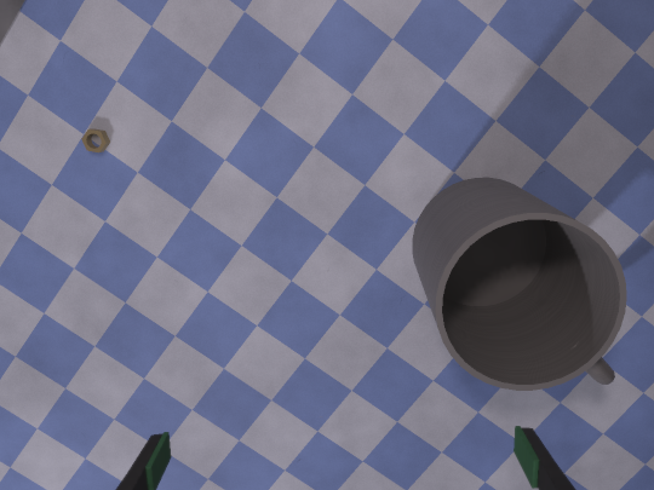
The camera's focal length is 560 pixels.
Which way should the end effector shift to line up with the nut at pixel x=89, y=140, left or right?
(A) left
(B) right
A

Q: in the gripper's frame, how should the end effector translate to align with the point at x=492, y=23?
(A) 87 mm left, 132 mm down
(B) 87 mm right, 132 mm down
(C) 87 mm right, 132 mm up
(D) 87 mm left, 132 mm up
C

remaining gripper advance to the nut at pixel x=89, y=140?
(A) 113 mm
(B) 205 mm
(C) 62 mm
B

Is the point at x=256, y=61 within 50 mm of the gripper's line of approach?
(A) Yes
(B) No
B

